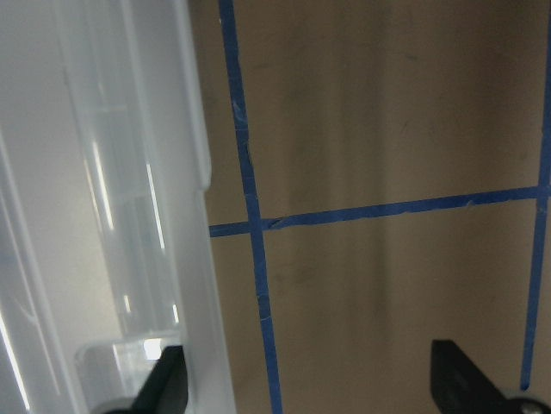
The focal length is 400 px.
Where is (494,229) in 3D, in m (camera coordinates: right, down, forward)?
(0.181, 0.019, 0.334)

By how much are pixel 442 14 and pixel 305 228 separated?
186mm

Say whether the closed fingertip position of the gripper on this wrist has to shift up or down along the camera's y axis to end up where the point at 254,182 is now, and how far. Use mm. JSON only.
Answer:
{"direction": "up", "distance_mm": 77}

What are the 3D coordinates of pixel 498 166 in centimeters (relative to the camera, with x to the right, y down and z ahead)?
(17.7, -3.2, 31.9)

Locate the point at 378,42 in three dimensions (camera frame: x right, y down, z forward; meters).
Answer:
(0.073, -0.118, 0.287)

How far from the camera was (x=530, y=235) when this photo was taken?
0.337 metres

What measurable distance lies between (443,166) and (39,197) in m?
0.303

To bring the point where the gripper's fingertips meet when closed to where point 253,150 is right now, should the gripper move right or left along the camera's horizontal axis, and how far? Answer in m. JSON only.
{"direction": "left", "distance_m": 0.030}

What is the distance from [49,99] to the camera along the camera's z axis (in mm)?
267

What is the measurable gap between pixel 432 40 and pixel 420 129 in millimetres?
63

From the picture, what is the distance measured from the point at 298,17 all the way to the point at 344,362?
289mm

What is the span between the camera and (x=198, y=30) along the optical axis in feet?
0.914

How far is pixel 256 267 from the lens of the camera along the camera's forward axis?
33.2cm

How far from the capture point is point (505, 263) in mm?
344

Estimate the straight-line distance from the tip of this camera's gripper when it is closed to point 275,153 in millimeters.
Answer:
177

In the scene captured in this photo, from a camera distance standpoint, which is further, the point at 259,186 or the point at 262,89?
the point at 259,186

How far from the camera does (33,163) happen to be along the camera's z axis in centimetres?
27.7

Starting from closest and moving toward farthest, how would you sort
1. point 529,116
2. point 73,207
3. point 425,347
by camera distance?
point 73,207, point 529,116, point 425,347

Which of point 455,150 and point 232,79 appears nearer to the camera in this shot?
point 232,79

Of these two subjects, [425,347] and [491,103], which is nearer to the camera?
[491,103]

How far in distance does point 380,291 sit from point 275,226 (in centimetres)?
11.0

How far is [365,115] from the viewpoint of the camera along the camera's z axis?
0.302 meters

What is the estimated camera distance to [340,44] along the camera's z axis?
0.940 feet

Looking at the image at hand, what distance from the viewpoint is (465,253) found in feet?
1.112

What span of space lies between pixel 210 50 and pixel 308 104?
0.262ft

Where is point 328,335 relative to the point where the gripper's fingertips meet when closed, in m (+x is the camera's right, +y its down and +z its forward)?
(0.033, 0.055, 0.194)

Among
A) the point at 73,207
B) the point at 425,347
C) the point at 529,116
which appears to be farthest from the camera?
the point at 425,347
